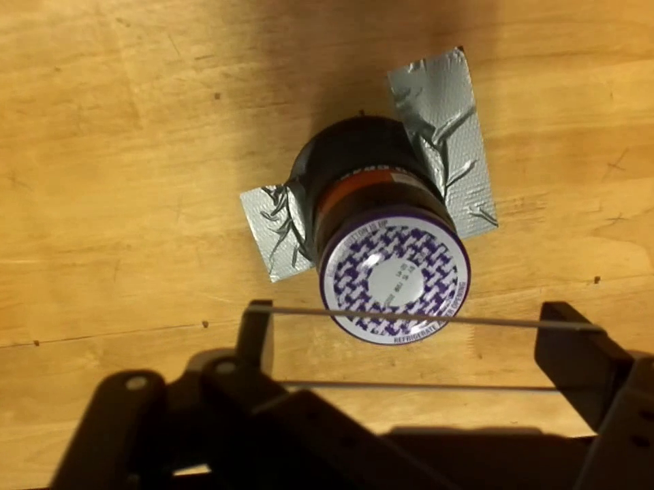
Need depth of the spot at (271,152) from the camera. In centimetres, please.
33.2
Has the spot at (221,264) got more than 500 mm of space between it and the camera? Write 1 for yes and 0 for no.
0
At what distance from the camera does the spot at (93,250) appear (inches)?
14.0
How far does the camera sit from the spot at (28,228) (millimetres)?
348
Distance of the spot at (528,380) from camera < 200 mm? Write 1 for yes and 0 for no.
0
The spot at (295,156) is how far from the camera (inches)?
13.1
